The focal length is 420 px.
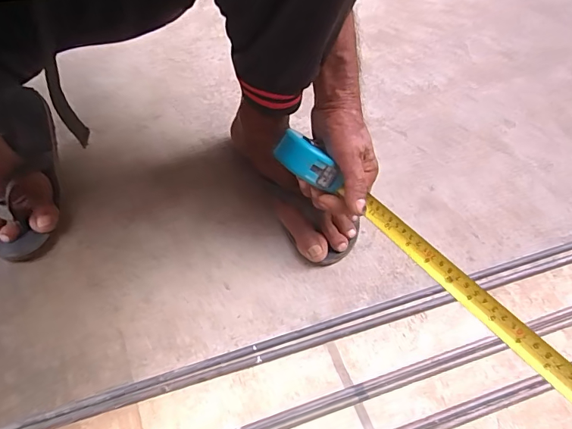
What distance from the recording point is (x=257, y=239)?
544mm

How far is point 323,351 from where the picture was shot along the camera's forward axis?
0.47 metres

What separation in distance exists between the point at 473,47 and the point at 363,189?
1.490 ft

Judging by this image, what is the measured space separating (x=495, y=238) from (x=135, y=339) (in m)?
0.46

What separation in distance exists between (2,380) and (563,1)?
3.451 feet

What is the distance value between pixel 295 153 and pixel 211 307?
8.15 inches

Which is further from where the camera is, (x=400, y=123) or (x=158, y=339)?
(x=400, y=123)

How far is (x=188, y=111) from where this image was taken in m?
0.66

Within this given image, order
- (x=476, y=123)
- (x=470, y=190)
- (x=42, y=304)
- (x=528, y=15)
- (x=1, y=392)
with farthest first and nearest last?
1. (x=528, y=15)
2. (x=476, y=123)
3. (x=470, y=190)
4. (x=42, y=304)
5. (x=1, y=392)

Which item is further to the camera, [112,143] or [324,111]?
[112,143]

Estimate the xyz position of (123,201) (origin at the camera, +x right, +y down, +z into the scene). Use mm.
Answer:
(-222, -18, 584)

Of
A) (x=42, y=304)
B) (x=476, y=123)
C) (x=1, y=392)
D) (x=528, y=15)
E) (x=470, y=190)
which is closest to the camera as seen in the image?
(x=1, y=392)

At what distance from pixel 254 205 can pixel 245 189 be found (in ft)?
0.09

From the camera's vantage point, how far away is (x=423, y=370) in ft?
1.47

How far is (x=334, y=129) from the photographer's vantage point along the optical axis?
0.45 metres

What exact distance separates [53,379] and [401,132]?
55.5 centimetres

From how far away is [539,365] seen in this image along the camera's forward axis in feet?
1.03

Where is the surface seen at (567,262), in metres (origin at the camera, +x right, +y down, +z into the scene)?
(0.345, 0.059, 0.514)

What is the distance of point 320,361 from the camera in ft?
1.53

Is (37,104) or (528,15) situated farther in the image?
(528,15)

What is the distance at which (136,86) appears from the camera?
2.275ft

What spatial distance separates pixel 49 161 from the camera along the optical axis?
564 millimetres

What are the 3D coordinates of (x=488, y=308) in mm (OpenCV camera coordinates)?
(170, 79, 351)
